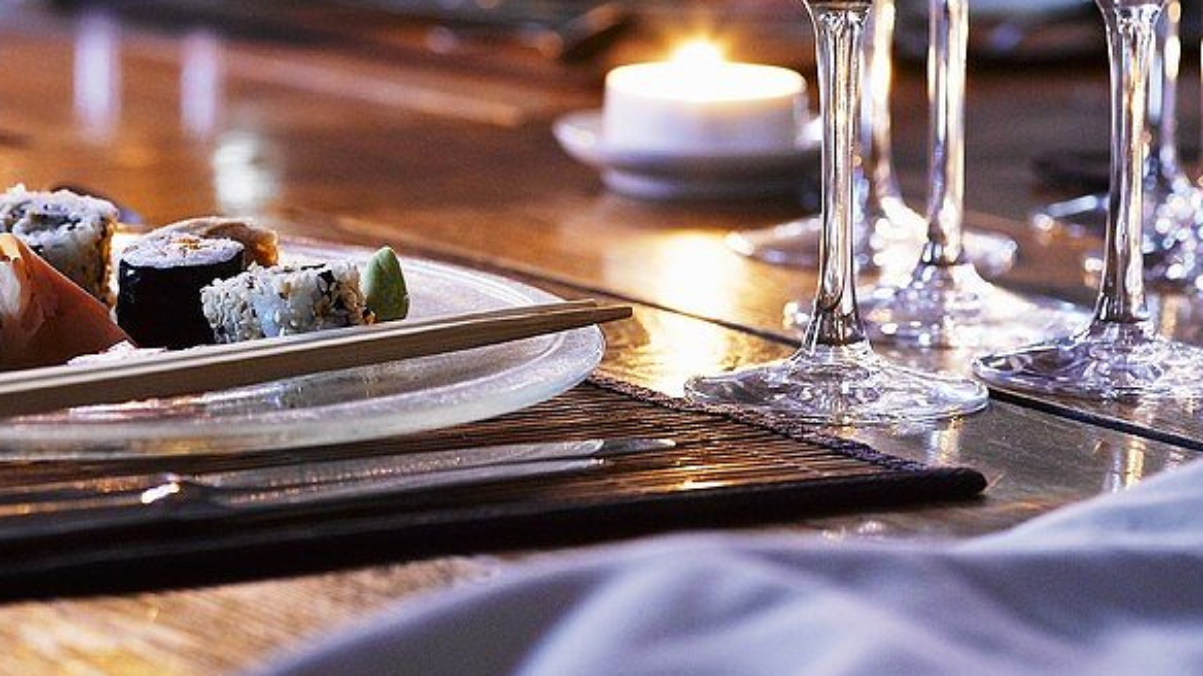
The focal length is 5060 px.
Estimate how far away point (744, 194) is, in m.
1.561
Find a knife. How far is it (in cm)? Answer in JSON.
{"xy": [147, 497], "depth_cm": 112.8}
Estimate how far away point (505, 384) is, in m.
1.186
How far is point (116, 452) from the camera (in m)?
1.155
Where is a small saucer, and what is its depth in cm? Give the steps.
Position in the image: (686, 167)
Edges: (557, 145), (814, 174)
Apparent size = √((814 - 557)² + (174 - 145)²) = 259 px
Actual size ≈ 7.9 cm
Depth = focal length × actual size / apparent size = 5060 × 7.9 / 259 = 154.3 cm
